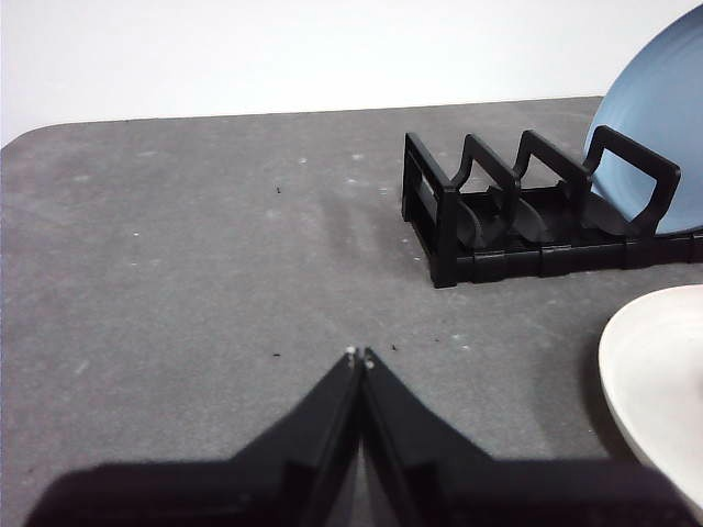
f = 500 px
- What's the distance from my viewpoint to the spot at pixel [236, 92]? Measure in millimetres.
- About 726 millimetres from the camera.
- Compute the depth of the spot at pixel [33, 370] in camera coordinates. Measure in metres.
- About 0.295 metres.
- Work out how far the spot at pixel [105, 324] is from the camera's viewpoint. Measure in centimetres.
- Looks like 33.0 centimetres.
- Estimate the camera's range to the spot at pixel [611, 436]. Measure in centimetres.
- 25.5 centimetres from the camera.
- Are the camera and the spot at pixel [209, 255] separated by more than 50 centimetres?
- No.
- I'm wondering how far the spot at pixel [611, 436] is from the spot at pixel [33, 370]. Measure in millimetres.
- Best guess: 323 millimetres.
